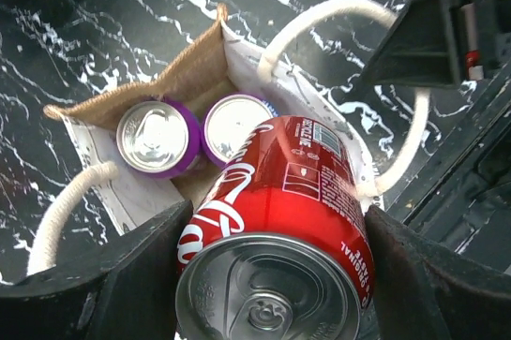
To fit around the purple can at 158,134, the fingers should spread 6.1 centimetres.
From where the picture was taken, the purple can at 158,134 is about 27.6 centimetres away.
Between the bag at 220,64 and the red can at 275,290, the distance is 25.3 centimetres.
